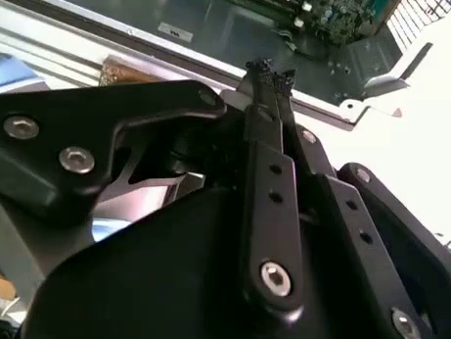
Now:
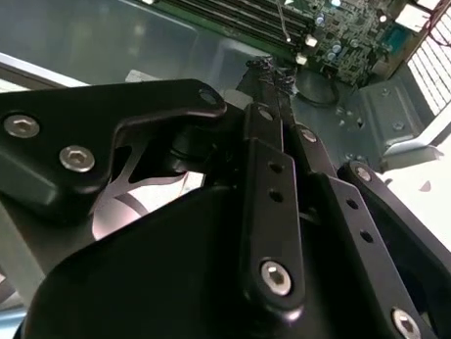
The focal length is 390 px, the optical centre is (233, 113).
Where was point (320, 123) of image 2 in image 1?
[315, 74]
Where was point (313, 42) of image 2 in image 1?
[308, 7]
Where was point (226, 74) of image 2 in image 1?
[235, 35]
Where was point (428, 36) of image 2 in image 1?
out of view
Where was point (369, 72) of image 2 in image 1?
[356, 34]
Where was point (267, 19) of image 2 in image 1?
out of view
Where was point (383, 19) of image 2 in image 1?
out of view
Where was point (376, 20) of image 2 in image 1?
out of view
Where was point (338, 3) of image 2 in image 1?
out of view
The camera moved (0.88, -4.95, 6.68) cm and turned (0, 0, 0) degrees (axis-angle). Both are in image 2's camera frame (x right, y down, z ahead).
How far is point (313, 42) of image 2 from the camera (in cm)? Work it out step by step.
Same point in image 1: (308, 7)
Lens distortion: small
Corrected for the turn = (308, 7) rotated by (0, 0, 0) degrees = (308, 7)
Shift in y = 7 - 42 = -35 px
Pixels from centre = 7 - 113 = -106 px
Depth = (focal length * move down - pixels from centre * move ahead) / shift = (390 * (-4.95) - (-106) * 6.68) / (-35) = (-1930.5 - (-708.08)) / (-35) = -1222.42 / (-35) = 34.9 cm
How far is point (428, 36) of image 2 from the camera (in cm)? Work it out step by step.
Same point in image 1: out of view, so can't triangulate
Estimated depth ≈ 30.8 cm
